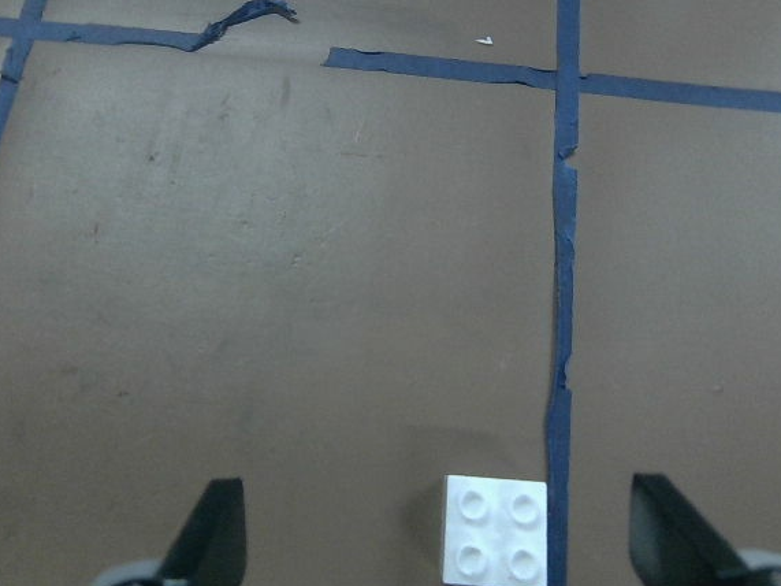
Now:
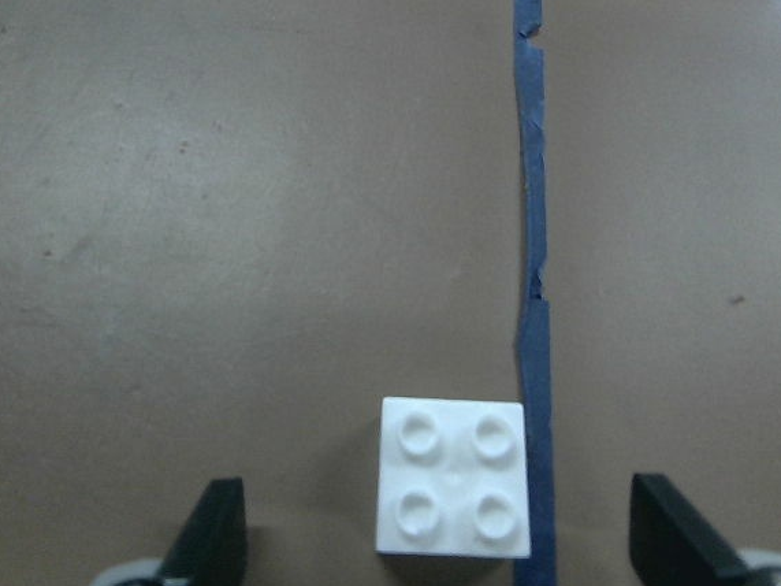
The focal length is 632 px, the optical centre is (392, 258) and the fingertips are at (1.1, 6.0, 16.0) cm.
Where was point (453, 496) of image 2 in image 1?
[496, 549]
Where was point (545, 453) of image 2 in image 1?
[562, 510]
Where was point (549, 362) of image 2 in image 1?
[569, 440]
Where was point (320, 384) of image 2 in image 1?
[400, 452]
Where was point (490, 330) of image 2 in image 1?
[525, 414]
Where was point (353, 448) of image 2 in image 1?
[425, 501]
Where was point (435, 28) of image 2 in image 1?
[490, 150]
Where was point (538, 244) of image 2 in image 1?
[565, 343]
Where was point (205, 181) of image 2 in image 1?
[312, 288]
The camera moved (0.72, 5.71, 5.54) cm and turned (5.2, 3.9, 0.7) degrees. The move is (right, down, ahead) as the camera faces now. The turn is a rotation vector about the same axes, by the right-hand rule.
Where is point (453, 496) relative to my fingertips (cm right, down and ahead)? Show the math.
Same point in image 1: (496, 549)
Lens distortion: small
With the camera's turn undone = (496, 549) rotated by (-5.2, -3.9, -0.7) degrees = (460, 618)
Parallax in y = 618 - 496 = 122 px
Pixels from centre = 618 - 258 = 360 px
Depth = (focal length * move down - pixels from centre * move ahead) / parallax = (632 * 5.71 - 360 * 5.54) / 122 = (3608.72 - 1994.4) / 122 = 1614.32 / 122 = 13.2 cm
Right of the camera = (x - centre x) * depth / focal length = (453 - 392) * 13.2 / 632 = 1.3 cm
Down from the camera = (y - centre y) * depth / focal length = (496 - 258) * 13.2 / 632 = 5.0 cm
Offset = (right, down, depth) - fingertips = (1.3, 5.0, 13.2) - (1.1, 6.0, 16.0) = (0.2, -1.0, -2.8) cm
Would the fingertips close on that exact spot? maybe
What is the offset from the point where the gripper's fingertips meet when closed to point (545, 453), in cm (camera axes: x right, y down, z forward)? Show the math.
Same point in image 1: (562, 510)
Lens distortion: small
With the camera's turn undone = (562, 510) rotated by (-5.2, -3.9, -0.7) degrees = (526, 572)
Parallax in y = 572 - 453 = 119 px
Pixels from centre = 572 - 258 = 314 px
Depth = (focal length * move down - pixels from centre * move ahead) / parallax = (632 * 5.71 - 314 * 5.54) / 119 = (3608.72 - 1739.56) / 119 = 1869.16 / 119 = 15.7 cm
Right of the camera = (x - centre x) * depth / focal length = (545 - 392) * 15.7 / 632 = 3.8 cm
Down from the camera = (y - centre y) * depth / focal length = (453 - 258) * 15.7 / 632 = 4.8 cm
Offset = (right, down, depth) - fingertips = (3.8, 4.8, 15.7) - (1.1, 6.0, 16.0) = (2.7, -1.2, -0.3) cm
Would the fingertips close on that exact spot? maybe
